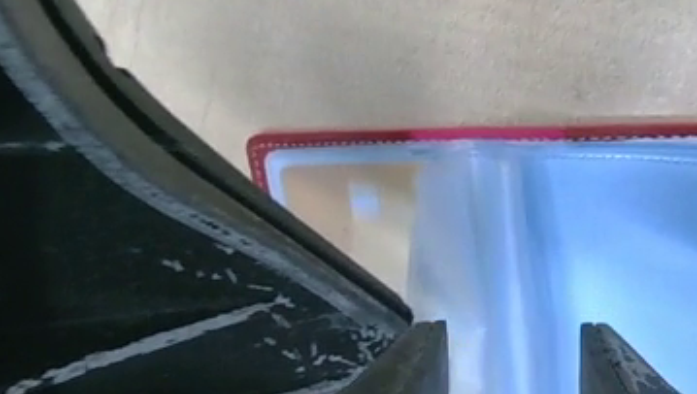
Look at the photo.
From the camera, how far is the spot at 558,315? Measure in centimeters. Number only.
=> 19.1
From the camera, how far is the spot at 451,272? Measure in centimeters. Number only.
=> 19.0
From the camera, how far is the spot at 132,307? Measure in centimeters. Number only.
=> 15.0
From the camera, how far is the spot at 571,259? Measure in centimeters. Number only.
=> 18.6
From the camera, how far is the spot at 175,294? Measure in centimeters. Number only.
=> 15.2
From the camera, how far is the spot at 548,115? Measure in centimeters. Number only.
=> 18.5
Give me the range from the camera to the spot at 383,72. Measure in centimeters. Number only.
=> 21.2
